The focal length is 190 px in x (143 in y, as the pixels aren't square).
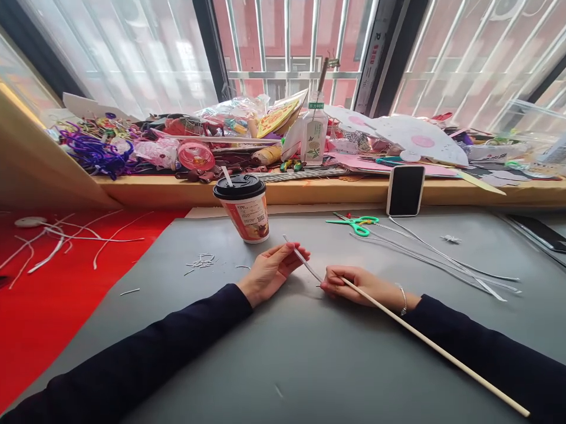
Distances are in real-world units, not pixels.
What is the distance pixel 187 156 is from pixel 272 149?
0.879ft

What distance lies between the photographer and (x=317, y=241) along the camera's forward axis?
1.324ft

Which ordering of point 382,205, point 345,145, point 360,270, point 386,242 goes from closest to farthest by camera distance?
point 360,270, point 386,242, point 382,205, point 345,145

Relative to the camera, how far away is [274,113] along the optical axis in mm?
751

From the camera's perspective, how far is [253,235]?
0.384 m

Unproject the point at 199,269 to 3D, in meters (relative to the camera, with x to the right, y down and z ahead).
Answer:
(-0.158, 0.146, 0.360)

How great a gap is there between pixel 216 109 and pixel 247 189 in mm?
710

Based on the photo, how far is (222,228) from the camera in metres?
0.495

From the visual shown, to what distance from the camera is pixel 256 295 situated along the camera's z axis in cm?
26.1

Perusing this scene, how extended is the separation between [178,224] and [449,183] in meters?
0.722

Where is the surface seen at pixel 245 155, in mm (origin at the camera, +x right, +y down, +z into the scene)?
(-123, -249, 642)

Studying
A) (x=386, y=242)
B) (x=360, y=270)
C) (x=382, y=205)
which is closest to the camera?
(x=360, y=270)

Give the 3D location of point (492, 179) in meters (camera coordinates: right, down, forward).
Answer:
(0.579, -0.121, 0.486)

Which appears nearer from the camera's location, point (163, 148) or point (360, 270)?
point (360, 270)

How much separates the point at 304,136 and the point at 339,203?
0.278m

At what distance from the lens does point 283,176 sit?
490 mm

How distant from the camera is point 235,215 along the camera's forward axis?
0.338m

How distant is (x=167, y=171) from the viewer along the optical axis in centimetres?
61.0

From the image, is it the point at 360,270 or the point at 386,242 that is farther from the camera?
the point at 386,242

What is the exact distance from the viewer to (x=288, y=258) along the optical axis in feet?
1.030

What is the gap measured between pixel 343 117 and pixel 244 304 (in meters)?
0.770

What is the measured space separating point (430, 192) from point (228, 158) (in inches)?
23.22
